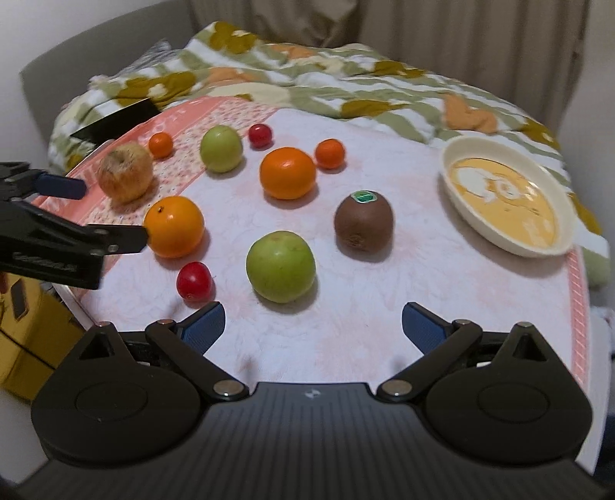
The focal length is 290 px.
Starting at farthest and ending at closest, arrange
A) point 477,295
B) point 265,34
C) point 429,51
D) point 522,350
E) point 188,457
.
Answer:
point 265,34 > point 429,51 > point 477,295 > point 522,350 > point 188,457

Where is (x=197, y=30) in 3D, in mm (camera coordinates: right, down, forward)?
(-708, -1300, 1336)

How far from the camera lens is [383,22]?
108.0 cm

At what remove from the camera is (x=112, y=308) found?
212mm

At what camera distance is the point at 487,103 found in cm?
89.8

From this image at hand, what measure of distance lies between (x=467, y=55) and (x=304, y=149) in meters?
1.262

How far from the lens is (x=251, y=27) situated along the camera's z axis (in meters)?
1.260

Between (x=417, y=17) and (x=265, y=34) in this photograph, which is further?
(x=265, y=34)

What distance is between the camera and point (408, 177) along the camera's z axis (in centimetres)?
31.9

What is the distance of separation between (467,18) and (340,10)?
0.594 meters

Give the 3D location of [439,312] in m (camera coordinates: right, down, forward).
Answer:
(0.105, 0.060, 0.215)

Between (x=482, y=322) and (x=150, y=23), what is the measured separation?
1805 mm

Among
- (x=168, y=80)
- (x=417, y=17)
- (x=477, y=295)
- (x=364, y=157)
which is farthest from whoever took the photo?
(x=417, y=17)

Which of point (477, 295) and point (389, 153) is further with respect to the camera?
point (389, 153)

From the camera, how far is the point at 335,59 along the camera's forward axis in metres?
1.032

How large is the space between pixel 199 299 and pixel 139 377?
6.63 inches

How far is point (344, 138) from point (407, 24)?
1.213 metres

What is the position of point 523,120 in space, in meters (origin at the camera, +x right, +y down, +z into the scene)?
(0.808, -0.451, 0.804)

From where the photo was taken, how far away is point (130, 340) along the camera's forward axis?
0.078 metres

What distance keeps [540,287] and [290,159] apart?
0.289 m

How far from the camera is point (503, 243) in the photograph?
22.7 cm

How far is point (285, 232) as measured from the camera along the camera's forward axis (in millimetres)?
215

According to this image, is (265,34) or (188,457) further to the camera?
(265,34)
